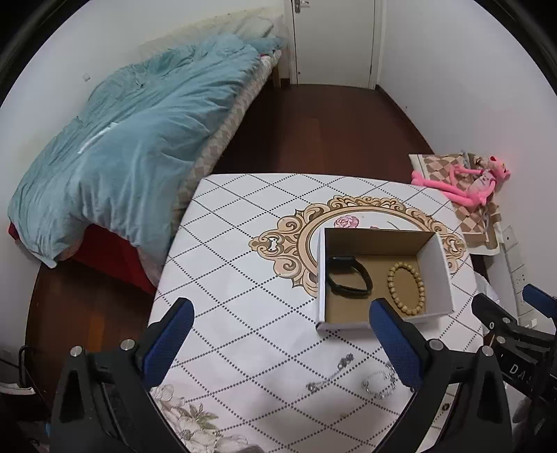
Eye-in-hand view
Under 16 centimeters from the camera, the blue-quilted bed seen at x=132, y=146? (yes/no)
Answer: No
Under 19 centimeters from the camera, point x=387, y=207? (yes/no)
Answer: No
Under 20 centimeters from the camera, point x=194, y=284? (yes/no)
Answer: No
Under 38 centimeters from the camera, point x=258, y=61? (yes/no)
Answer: No
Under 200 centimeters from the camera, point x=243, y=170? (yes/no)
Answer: Yes
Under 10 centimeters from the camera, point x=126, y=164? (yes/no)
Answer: No
